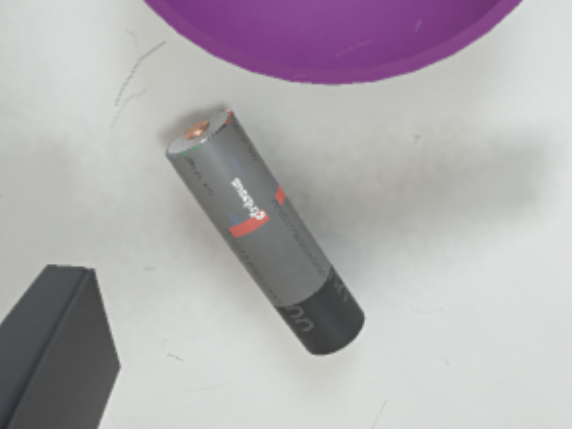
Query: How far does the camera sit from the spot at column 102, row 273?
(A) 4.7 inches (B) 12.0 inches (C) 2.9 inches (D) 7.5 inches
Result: D
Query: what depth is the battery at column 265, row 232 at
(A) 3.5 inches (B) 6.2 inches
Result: B
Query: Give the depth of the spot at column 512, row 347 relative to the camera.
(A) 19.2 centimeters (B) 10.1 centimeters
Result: A
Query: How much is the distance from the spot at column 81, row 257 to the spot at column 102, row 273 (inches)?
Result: 0.3 inches
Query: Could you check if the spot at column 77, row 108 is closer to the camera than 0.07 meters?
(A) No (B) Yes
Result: A
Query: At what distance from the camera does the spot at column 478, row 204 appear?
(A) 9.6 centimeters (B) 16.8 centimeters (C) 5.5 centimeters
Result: B
